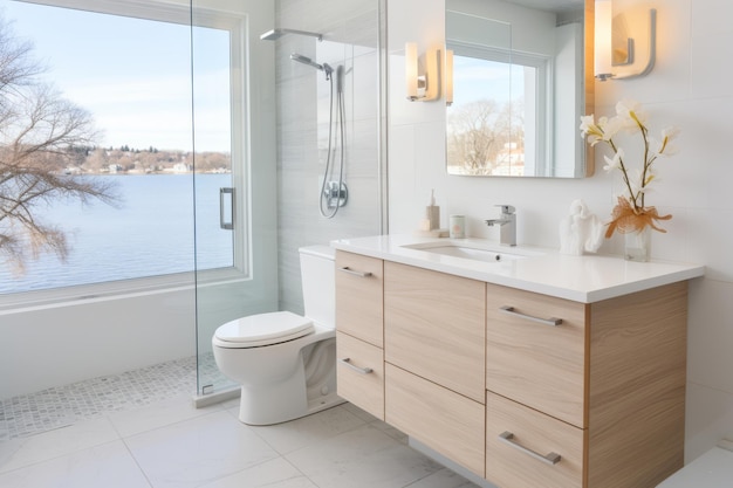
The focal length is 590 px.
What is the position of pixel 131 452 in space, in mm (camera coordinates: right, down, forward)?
(-1020, 905, 2580)

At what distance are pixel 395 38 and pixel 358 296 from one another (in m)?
1.32

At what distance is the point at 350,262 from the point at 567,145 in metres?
0.92

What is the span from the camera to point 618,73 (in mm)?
1887

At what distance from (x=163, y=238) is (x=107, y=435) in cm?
146

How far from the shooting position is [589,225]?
196 centimetres

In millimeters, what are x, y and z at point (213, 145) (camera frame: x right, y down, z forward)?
(-769, -495, 2988)

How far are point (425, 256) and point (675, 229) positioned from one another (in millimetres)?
777

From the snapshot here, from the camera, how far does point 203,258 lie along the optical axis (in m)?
3.03

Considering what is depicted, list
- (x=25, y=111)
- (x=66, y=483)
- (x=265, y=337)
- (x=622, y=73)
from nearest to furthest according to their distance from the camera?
(x=622, y=73)
(x=66, y=483)
(x=265, y=337)
(x=25, y=111)

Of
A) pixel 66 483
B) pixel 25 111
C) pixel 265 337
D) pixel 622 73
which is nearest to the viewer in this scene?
pixel 622 73

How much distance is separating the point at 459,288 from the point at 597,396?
503mm

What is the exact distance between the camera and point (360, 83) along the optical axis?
2996mm

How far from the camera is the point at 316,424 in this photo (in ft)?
9.36

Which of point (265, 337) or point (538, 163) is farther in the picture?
point (265, 337)

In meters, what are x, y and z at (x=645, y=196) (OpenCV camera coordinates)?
(0.89, -0.15, 1.88)

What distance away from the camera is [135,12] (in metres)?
3.64

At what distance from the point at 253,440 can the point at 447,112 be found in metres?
1.70

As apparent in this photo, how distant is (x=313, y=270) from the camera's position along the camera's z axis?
2969mm

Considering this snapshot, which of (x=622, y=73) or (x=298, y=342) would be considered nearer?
(x=622, y=73)

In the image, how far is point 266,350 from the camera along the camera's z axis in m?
2.73

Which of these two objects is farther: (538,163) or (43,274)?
(43,274)

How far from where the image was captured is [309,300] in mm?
3025
